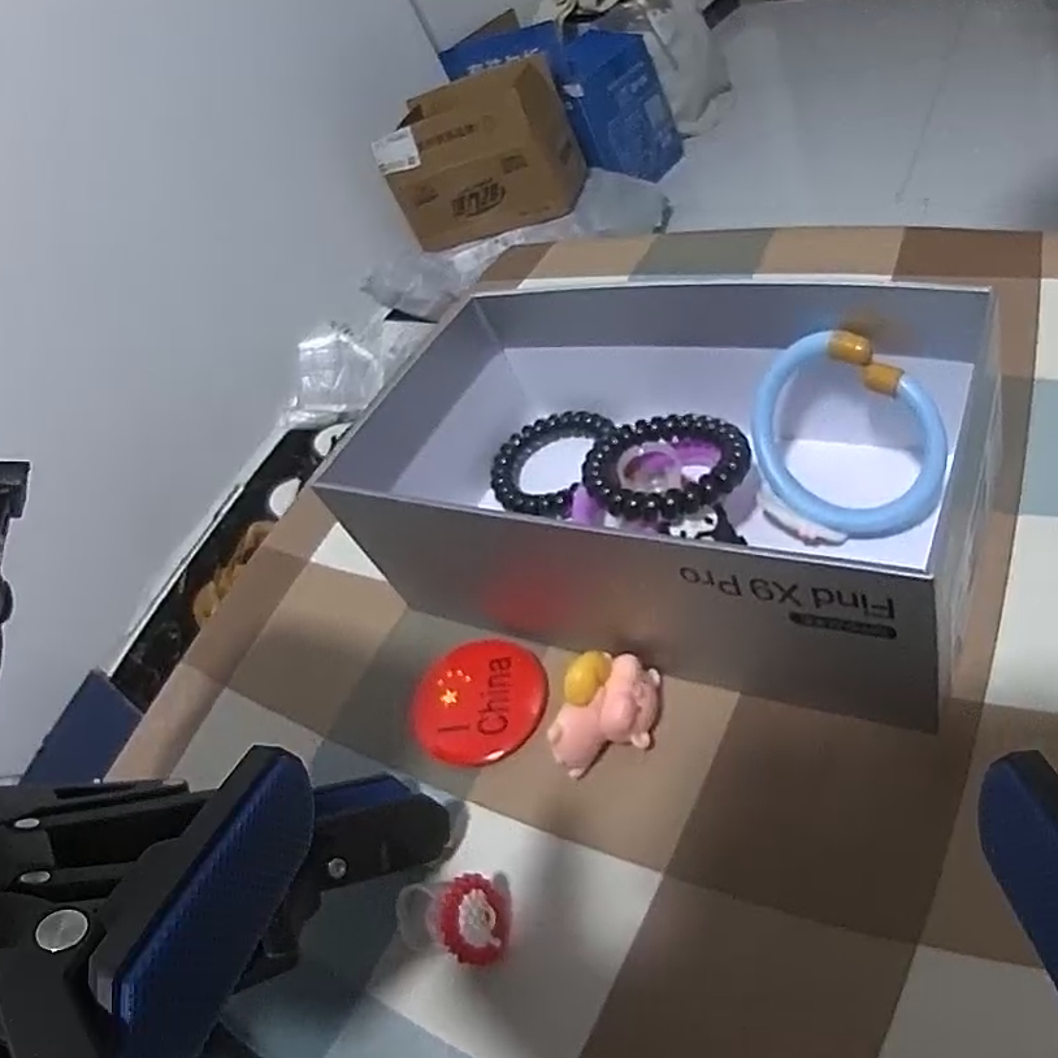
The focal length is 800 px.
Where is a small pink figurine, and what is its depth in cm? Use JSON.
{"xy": [610, 696], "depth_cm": 20.2}
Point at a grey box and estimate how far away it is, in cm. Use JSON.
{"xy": [855, 625], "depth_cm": 16.2}
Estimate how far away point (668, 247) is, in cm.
38.3
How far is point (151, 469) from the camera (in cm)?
92.9
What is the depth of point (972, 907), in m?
0.153
